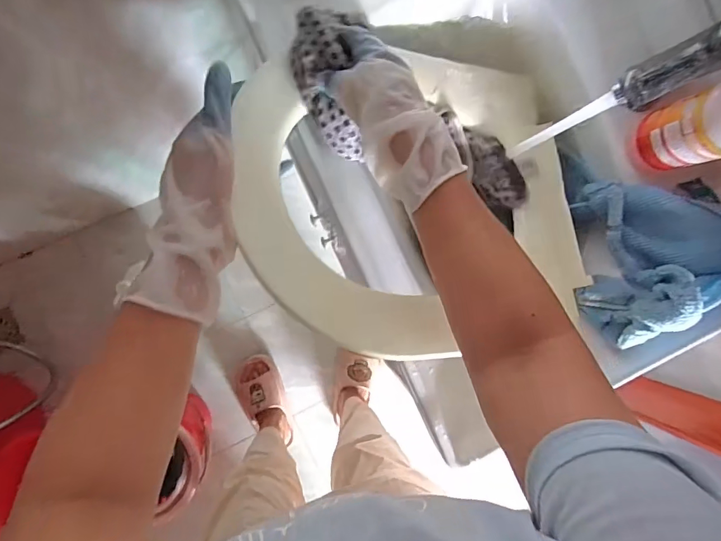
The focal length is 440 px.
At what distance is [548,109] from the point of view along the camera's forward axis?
0.573m

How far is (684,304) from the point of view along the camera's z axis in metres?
0.467

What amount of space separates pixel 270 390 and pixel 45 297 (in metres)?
0.641

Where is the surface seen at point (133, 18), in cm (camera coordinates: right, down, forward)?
(-24.7, -27.3, 47.6)

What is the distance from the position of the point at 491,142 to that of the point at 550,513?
43.2cm

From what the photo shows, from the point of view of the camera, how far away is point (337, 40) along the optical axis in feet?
1.333

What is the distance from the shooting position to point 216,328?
1231 millimetres

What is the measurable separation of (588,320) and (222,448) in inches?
37.36

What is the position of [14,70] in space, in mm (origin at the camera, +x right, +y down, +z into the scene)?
(-368, -213, 466)

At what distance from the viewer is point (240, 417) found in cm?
116.9

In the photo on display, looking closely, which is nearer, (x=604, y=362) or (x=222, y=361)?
(x=604, y=362)

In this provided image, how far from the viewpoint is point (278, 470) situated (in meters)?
0.833

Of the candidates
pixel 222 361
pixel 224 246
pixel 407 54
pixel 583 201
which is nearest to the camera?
pixel 224 246

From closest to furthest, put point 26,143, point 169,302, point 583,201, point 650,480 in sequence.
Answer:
point 650,480, point 169,302, point 583,201, point 26,143

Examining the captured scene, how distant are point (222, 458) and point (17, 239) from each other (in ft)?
2.396

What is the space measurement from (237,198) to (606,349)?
44.5 cm

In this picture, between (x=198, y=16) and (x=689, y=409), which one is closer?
(x=198, y=16)

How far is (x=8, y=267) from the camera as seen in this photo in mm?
1078

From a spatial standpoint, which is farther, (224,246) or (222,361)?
(222,361)

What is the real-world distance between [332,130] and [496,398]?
296 mm

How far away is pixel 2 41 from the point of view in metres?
0.420

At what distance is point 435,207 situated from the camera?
0.349 metres

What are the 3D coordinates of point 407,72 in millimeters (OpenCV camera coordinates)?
(42, -178, 395)
